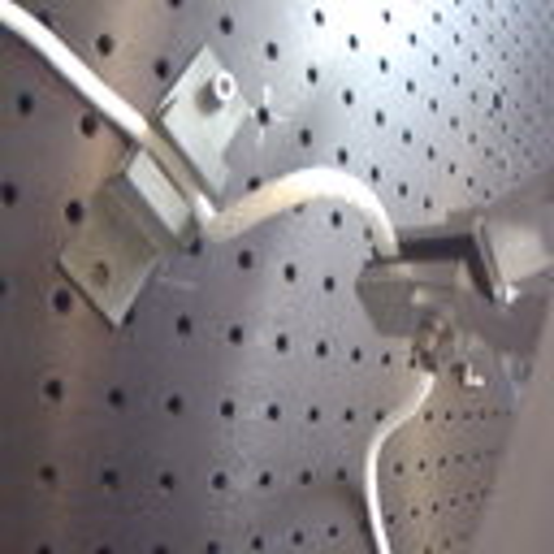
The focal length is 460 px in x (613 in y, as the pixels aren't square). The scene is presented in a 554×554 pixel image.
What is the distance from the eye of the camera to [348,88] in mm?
231

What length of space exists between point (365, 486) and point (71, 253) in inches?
7.02

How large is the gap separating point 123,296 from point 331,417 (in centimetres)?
11.8

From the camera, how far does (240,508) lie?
0.198 m

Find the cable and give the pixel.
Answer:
(292, 201)

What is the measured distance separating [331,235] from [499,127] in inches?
7.79

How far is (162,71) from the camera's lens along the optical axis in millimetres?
179

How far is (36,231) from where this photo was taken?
0.146 m

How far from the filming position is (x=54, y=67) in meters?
0.144

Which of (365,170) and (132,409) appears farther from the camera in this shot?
(365,170)

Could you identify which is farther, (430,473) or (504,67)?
(504,67)

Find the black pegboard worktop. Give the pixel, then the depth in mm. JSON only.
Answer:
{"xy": [261, 413], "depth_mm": 204}

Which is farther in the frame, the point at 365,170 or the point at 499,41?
the point at 499,41

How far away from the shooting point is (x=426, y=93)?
270 millimetres

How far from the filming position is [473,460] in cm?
31.7

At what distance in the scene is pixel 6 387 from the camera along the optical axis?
14.0 cm

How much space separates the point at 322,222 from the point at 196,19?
9.4cm

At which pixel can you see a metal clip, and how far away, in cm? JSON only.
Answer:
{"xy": [162, 183], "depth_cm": 14.4}

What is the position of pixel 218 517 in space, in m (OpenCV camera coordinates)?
(-0.028, 0.080, 0.192)

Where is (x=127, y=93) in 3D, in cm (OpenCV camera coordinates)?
(-5.9, -5.4, 16.4)
